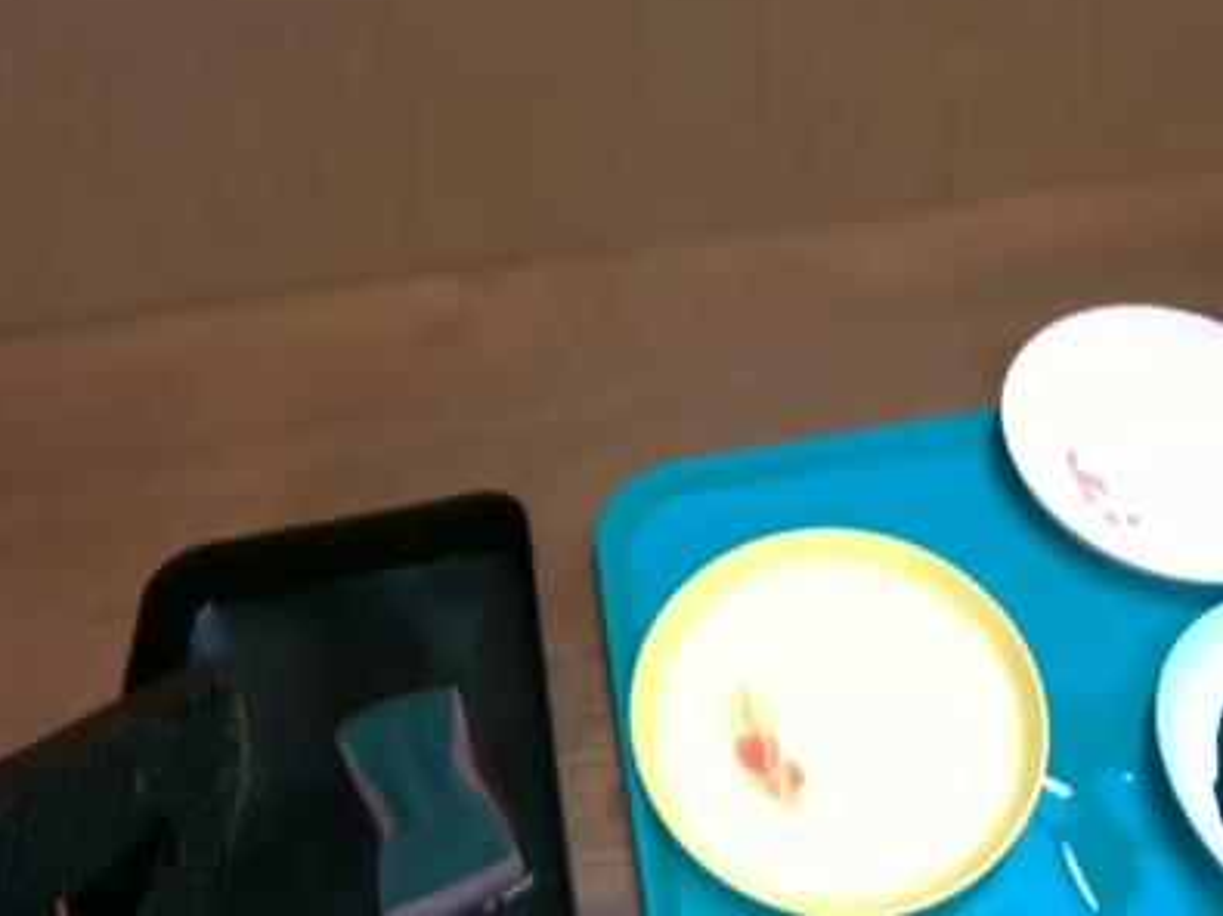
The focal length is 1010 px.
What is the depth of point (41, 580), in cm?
53.5
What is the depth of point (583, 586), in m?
0.527
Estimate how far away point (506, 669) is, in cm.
48.7
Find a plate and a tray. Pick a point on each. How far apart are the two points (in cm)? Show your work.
Plate: pixel (837, 710), depth ≈ 46.7 cm
Tray: pixel (911, 481), depth ≈ 56.9 cm
Offset across the image ≈ 10.8 cm
Depth offset = 56.9 - 46.7 = 10.2 cm
Distance = √(offset across the image² + depth offset²) = √(10.8² + 10.2²) = 14.9 cm
